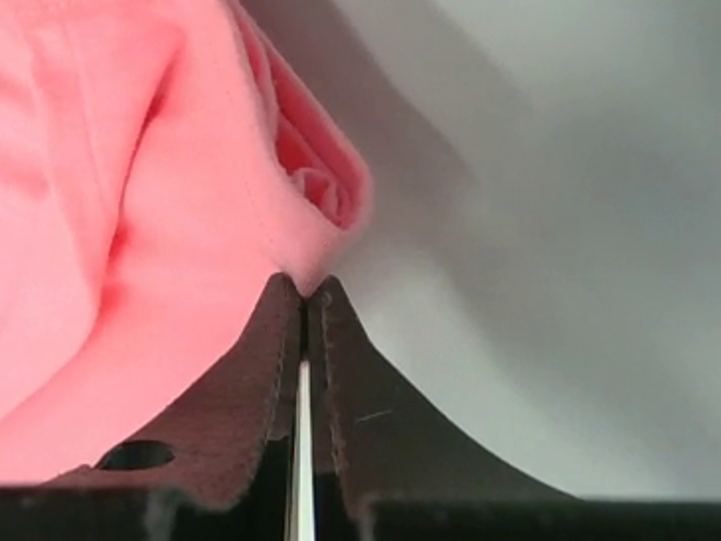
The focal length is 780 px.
> How far is the surface at (415, 366) from me, looking through this camera (cm)?
20.7 centimeters
> I'd like the distance from the camera to the surface at (469, 399). I need it in cm.
19.8 centimeters
> Now find how far the surface at (374, 44) is from the surface at (405, 334). I need it in cm.
7.7 centimeters
> What's the distance to the surface at (392, 154) from the camera position (cm)?
20.5 centimeters
